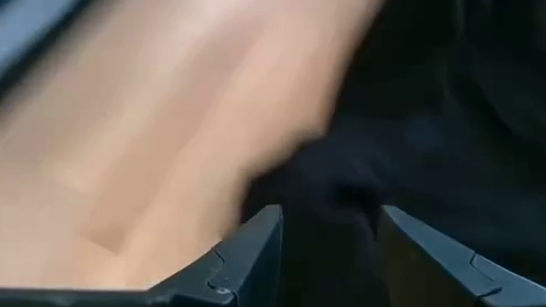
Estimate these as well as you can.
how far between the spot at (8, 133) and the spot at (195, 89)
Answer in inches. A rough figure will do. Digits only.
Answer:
6
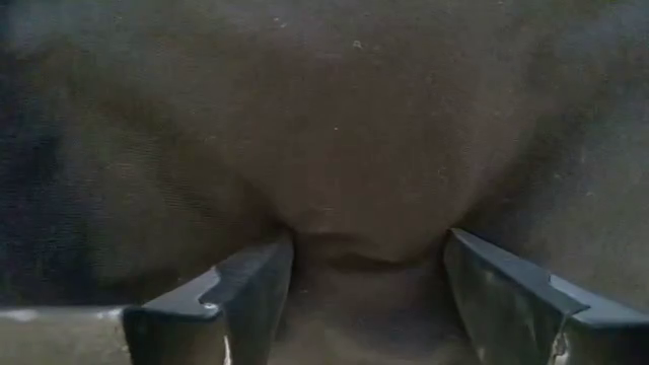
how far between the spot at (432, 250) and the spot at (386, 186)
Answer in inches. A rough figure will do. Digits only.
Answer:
1
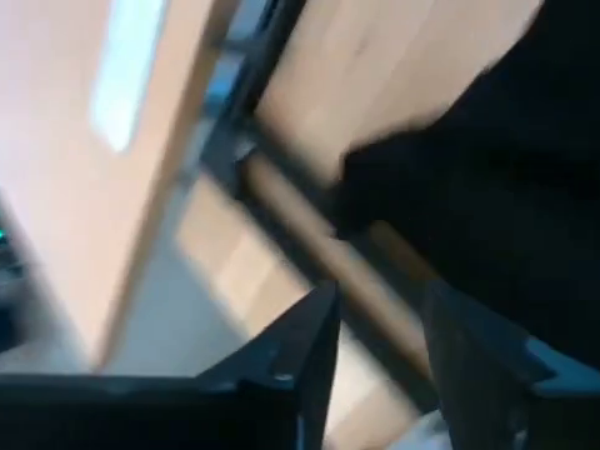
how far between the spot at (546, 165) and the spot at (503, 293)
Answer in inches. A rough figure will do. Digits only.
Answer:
3
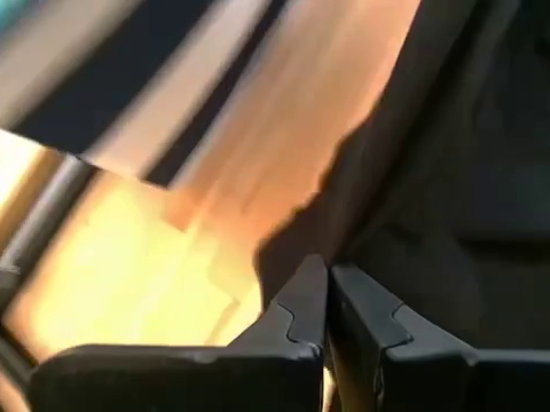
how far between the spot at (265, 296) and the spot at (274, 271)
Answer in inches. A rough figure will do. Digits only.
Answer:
1
